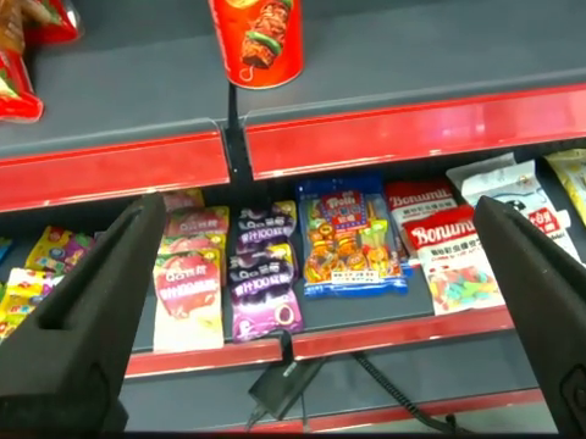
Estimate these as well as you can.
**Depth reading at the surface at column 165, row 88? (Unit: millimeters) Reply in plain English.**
Roughly 329 millimetres from the viewpoint.

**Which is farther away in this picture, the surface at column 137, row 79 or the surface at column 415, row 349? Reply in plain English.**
The surface at column 415, row 349, it's more distant.

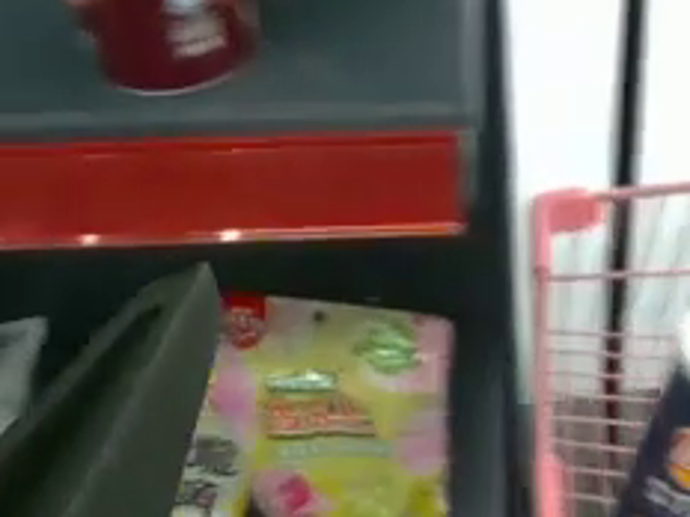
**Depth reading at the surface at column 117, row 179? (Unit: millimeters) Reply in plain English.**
Roughly 394 millimetres from the viewpoint.

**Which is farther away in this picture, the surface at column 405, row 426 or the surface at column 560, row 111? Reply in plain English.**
The surface at column 560, row 111, it's more distant.

